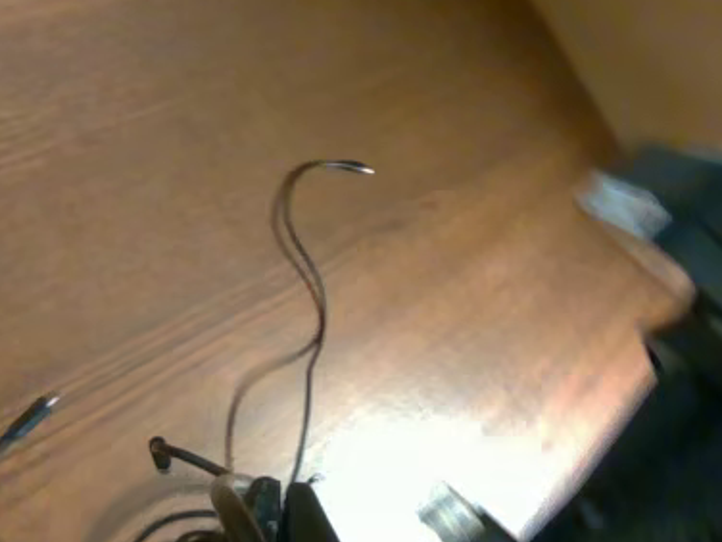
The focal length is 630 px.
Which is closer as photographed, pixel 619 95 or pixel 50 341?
pixel 50 341

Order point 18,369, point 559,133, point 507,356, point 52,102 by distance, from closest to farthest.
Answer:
1. point 18,369
2. point 52,102
3. point 507,356
4. point 559,133

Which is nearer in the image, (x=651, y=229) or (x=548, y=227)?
(x=651, y=229)

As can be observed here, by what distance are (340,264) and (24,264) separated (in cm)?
24.6

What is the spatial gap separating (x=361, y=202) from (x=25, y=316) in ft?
0.978

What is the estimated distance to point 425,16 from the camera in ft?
2.310

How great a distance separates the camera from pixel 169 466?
38.9 centimetres

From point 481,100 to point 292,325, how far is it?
377 millimetres

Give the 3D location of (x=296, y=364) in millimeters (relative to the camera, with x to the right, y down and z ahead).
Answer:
(-50, 71, 469)

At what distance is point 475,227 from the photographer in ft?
2.099

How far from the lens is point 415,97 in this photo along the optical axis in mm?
652

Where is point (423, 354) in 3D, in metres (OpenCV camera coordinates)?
(0.052, 0.072, 0.546)

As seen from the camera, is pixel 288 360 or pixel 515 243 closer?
pixel 288 360

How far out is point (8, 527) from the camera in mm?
326

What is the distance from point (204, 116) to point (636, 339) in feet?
1.777

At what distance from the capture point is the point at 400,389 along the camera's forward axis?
0.520 m

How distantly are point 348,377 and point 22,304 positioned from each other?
0.245 metres

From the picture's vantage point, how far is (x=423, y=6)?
27.98 inches

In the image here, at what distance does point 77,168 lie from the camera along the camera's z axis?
41.7 centimetres

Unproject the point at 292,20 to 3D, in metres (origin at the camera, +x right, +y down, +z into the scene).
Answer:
(-0.065, -0.234, 0.586)

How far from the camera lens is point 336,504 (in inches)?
17.77

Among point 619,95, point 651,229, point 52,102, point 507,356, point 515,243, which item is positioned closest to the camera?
point 651,229

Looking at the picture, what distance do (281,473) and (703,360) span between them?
0.317 metres
